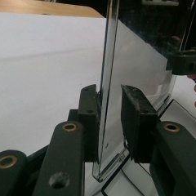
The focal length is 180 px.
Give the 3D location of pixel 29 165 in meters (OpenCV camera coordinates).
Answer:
(-0.023, 0.023, 0.059)

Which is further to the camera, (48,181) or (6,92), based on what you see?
(6,92)

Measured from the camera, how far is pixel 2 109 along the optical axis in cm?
16.1

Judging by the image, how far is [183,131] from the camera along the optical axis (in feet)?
0.23

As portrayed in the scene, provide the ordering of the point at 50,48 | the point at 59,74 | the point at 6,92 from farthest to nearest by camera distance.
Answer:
the point at 50,48 > the point at 59,74 > the point at 6,92

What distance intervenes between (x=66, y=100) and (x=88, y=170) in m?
0.09

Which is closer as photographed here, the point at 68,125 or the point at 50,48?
the point at 68,125

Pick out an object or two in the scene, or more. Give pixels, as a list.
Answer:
- upright lid (139,53)

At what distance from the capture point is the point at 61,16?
384 millimetres

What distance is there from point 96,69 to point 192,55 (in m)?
0.14

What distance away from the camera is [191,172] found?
0.05 metres

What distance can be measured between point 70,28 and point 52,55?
0.12 m

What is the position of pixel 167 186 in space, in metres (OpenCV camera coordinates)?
(0.025, 0.032, 0.065)

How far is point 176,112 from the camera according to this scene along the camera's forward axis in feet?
1.06

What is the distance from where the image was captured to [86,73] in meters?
0.27

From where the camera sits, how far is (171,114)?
30.7 cm

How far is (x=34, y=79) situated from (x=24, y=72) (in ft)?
0.05

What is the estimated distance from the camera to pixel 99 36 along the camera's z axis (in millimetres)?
401
